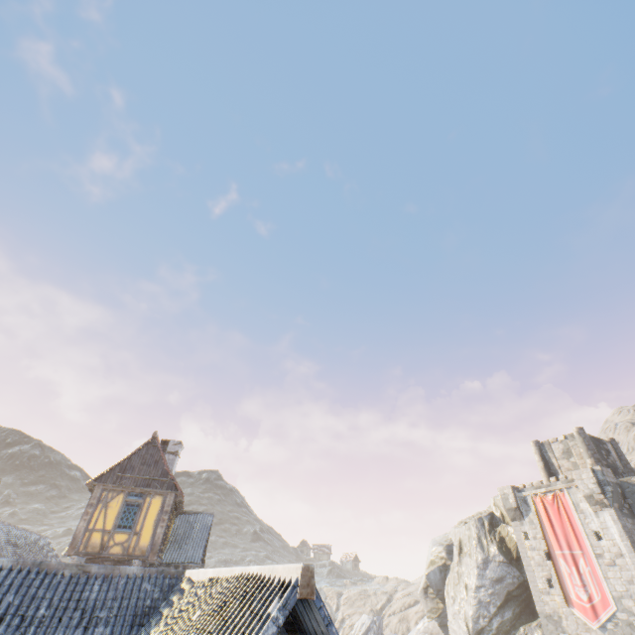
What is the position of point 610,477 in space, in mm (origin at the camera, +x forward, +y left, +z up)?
(26125, -24125, -13185)

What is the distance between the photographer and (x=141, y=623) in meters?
7.70

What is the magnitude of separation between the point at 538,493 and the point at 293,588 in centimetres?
3551

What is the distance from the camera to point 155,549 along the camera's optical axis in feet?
53.6

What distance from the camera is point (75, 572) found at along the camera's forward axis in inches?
320

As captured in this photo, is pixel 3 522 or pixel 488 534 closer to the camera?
pixel 3 522

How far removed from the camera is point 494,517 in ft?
118

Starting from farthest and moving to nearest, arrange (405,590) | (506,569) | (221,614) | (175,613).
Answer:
(405,590) → (506,569) → (175,613) → (221,614)

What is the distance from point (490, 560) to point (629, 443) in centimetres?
6149

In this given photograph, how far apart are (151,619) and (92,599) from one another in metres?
1.53

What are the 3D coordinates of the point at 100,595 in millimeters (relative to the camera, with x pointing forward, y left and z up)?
(7918, 5406, -6941)

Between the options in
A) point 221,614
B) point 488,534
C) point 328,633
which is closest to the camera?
point 328,633

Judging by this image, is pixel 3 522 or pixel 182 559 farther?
pixel 3 522

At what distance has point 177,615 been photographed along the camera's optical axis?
245 inches

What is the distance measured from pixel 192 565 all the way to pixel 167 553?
1866 mm

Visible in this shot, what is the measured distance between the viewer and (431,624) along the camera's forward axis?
39094 mm

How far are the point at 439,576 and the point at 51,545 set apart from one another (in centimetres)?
4233

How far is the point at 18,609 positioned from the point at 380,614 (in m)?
74.7

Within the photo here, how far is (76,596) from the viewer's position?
7.68 metres

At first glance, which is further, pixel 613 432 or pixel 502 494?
pixel 613 432

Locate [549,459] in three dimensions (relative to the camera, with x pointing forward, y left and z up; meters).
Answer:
(34.38, -25.08, -15.42)

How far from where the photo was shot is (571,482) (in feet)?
90.8

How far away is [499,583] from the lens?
30547 mm
